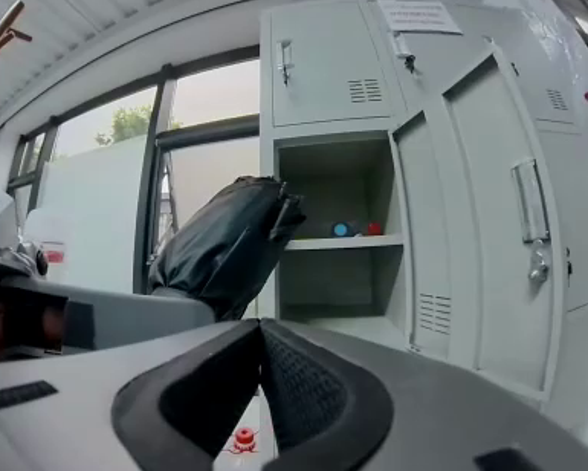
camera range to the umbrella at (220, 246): 14.4 centimeters
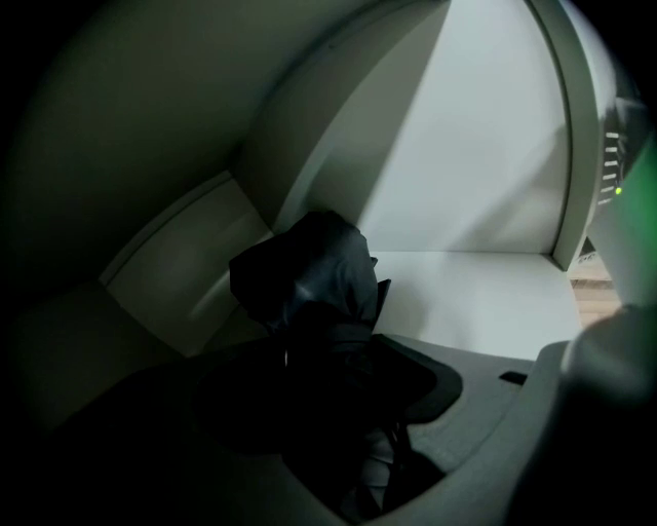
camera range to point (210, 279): 23.3 centimeters
